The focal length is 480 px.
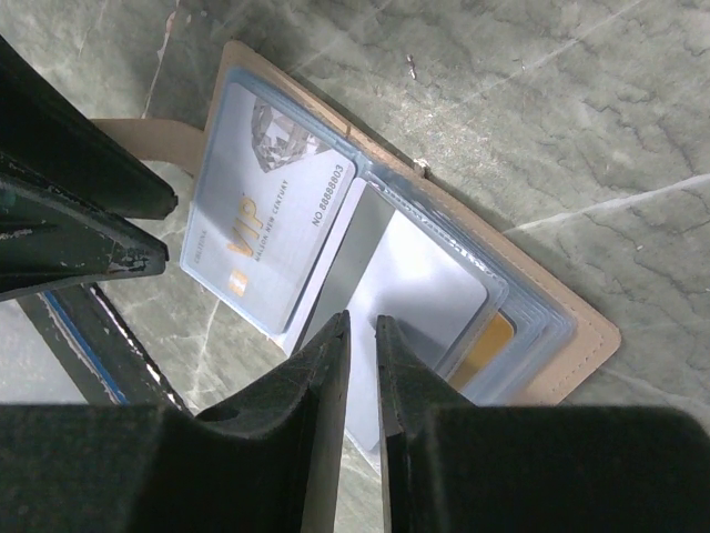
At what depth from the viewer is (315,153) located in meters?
0.158

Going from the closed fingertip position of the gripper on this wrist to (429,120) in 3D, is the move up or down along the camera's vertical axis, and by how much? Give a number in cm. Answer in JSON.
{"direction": "up", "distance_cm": 6.1}

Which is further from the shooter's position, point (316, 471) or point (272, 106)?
point (272, 106)

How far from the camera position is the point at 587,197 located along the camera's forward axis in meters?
0.121

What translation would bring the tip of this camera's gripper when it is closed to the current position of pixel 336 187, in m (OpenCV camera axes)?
(-0.008, -0.044, 0.008)

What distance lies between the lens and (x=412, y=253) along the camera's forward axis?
14.3cm

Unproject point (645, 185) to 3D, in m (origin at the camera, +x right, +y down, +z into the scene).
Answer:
(0.070, -0.019, 0.112)

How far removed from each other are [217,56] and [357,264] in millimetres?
97

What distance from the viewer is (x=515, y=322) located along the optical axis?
0.132m

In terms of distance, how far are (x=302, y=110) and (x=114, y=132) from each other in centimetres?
8.6

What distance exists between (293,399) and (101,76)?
219 millimetres

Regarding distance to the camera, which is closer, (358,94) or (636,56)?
(636,56)

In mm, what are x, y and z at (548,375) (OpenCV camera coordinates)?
(56, 31, 135)

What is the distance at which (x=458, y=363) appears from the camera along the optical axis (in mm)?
144

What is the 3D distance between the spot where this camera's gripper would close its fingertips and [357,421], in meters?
0.059

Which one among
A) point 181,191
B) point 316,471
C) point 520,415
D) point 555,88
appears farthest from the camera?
point 181,191

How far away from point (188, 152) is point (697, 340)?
191 mm

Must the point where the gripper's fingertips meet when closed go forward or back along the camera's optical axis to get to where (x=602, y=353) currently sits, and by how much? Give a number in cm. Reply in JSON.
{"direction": "back", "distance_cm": 2.2}

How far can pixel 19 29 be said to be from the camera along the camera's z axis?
26.4 cm

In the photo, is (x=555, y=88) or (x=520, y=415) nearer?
(x=520, y=415)

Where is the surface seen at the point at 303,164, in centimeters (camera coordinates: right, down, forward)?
(-1.7, -3.4, 16.2)

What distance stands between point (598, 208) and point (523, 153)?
0.079 feet

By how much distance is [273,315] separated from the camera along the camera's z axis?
19.7cm

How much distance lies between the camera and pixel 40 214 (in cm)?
14.9

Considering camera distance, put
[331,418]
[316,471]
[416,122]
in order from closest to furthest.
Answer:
[316,471] < [331,418] < [416,122]

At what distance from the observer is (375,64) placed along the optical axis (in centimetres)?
14.5

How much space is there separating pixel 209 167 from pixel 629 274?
146mm
